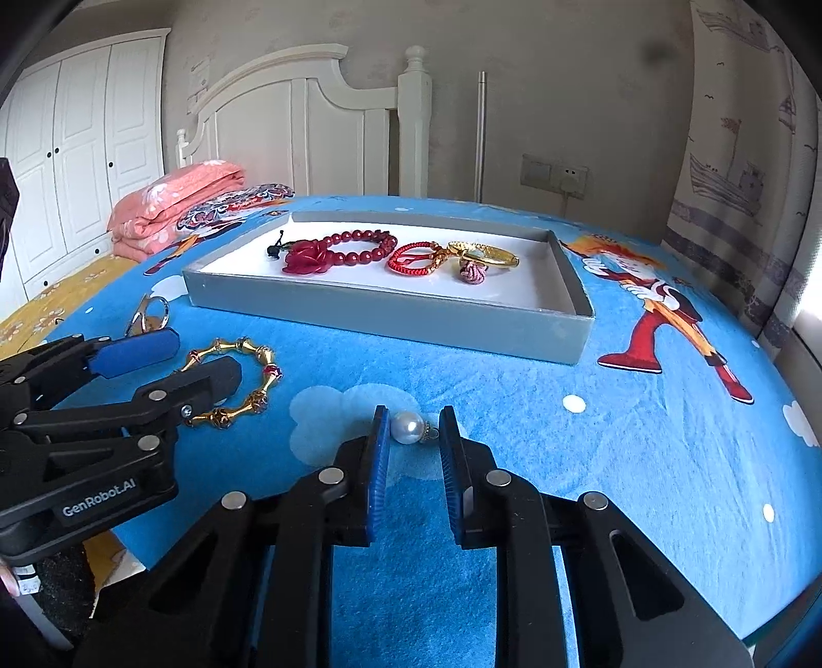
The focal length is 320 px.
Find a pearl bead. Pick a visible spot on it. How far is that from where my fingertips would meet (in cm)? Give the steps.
Where the fingertips would meet: at (416, 427), depth ≈ 12.9 cm
Pearl bead: at (409, 425), depth ≈ 12.3 cm
Ahead = object depth − fingertip depth = 12.3 − 12.9 = -0.6 cm
Right of the fingertips ≈ -0.3 cm
Down from the fingertips ≈ -0.3 cm
Straight-line distance = √(ahead² + right² + down²) = √((-0.6)² + (-0.3)² + (-0.3)²) = 0.7 cm
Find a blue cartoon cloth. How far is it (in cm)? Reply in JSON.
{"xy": [655, 423], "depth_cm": 12.7}
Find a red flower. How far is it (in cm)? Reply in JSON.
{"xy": [306, 256], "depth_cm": 24.5}
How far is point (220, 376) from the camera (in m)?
0.121
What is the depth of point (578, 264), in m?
0.301
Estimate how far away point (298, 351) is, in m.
0.174
